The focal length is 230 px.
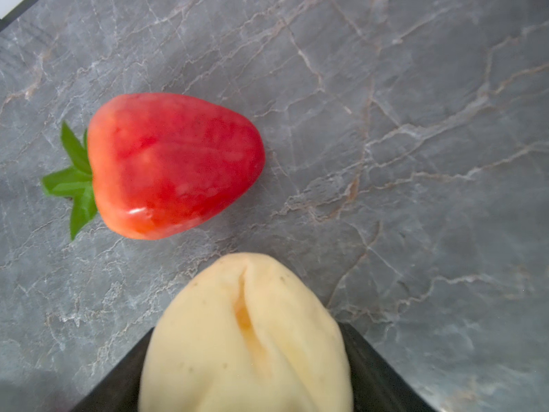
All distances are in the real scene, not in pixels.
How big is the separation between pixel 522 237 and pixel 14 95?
1.061ft

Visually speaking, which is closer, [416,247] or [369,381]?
[369,381]

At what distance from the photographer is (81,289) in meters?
0.15

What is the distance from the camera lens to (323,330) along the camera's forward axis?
0.07 m

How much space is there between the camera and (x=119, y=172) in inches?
3.11

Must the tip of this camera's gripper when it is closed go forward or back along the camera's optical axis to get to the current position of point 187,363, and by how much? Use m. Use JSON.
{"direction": "back", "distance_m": 0.035}

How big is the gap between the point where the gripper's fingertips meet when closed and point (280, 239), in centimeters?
4.2

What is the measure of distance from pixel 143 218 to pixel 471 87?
134 mm

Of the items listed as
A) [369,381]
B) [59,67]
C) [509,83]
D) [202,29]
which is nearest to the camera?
[369,381]

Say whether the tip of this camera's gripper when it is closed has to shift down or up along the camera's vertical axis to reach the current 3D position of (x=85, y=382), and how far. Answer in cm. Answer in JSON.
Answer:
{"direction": "down", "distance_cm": 6.4}

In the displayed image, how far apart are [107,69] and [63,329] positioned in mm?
174

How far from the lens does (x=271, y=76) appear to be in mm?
115

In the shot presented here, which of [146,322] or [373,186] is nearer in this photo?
[373,186]

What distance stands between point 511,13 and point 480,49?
0.53 inches

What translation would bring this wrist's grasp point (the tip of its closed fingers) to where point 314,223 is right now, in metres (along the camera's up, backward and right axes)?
(0.042, -0.016, 0.029)

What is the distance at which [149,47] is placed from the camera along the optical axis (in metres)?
0.13

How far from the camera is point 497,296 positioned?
9.5cm

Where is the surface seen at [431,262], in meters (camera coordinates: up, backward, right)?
(-0.021, -0.100, 0.062)

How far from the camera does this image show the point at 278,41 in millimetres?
114

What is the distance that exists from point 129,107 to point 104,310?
0.13 meters

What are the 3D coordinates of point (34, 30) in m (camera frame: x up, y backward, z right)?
(0.128, -0.159, -0.187)

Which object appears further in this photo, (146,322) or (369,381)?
(146,322)

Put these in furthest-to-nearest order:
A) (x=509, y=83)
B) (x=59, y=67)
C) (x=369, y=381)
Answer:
(x=59, y=67), (x=509, y=83), (x=369, y=381)

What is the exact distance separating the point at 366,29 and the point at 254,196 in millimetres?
85

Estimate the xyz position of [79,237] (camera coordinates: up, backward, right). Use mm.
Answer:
(-21, -147, -136)

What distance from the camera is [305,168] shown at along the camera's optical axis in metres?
0.11

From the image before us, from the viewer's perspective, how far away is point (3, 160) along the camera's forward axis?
169 millimetres
